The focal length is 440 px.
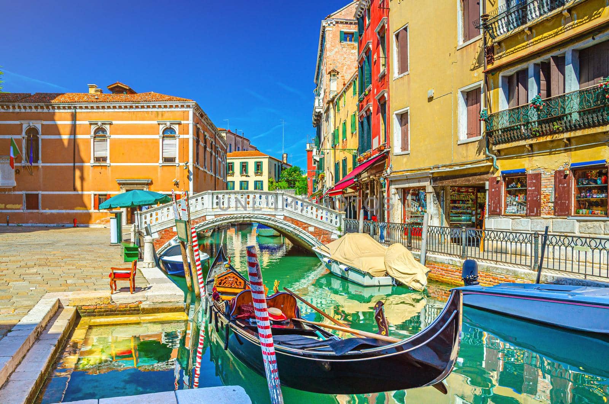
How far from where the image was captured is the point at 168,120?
2083cm

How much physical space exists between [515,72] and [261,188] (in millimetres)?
36681

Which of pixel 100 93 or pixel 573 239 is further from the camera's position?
pixel 100 93

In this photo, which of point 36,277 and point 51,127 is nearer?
point 36,277

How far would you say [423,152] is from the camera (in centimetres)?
1261

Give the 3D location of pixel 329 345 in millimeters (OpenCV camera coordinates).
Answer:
(241, 1403, 4324)

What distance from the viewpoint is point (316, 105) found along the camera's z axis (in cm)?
3303

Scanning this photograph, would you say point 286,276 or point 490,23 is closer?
point 490,23

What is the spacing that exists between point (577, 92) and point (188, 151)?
16.5 meters

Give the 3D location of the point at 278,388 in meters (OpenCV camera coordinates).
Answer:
(-0.23, 1.59, 3.77)

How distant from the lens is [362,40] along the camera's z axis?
1773cm

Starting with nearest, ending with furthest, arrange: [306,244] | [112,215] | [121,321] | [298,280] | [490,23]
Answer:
[121,321] → [490,23] → [298,280] → [306,244] → [112,215]

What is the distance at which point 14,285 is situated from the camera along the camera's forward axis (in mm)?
7324

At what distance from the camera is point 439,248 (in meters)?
10.5

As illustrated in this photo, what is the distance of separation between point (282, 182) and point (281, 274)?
104 feet

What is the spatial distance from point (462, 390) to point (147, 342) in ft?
13.3

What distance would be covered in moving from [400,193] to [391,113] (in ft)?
8.45

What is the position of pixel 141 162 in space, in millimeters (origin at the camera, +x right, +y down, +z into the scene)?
(-7731, -1863, 20828)

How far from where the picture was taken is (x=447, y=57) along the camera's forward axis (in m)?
11.8

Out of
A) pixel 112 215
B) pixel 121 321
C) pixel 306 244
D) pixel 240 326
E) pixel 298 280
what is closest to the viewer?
pixel 240 326

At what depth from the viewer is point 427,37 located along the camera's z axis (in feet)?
40.9

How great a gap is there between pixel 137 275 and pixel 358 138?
11.9 m

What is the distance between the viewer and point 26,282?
300 inches
